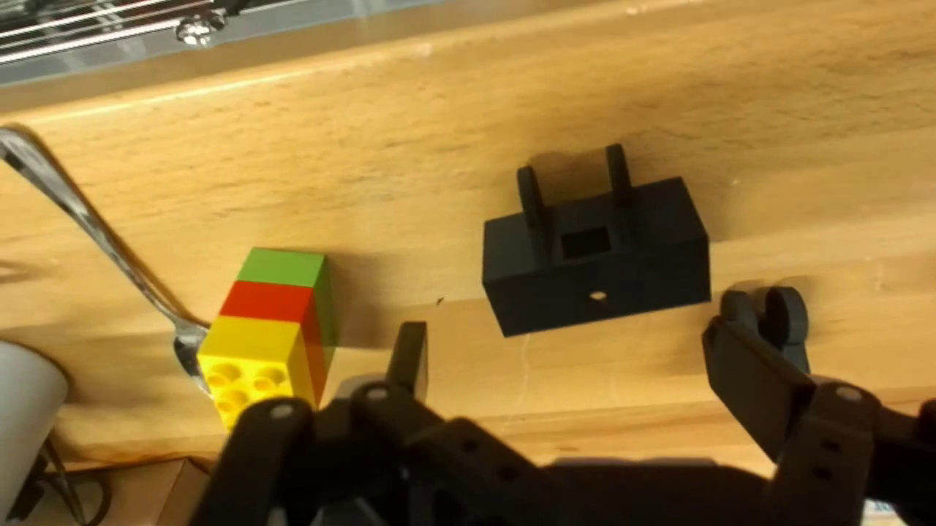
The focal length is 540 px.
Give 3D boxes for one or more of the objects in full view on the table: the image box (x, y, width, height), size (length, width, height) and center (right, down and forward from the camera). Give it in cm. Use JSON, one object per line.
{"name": "black plastic part", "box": [483, 145, 228, 191], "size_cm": [7.0, 4.1, 4.5], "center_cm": [4.1, -1.1, 18.7]}

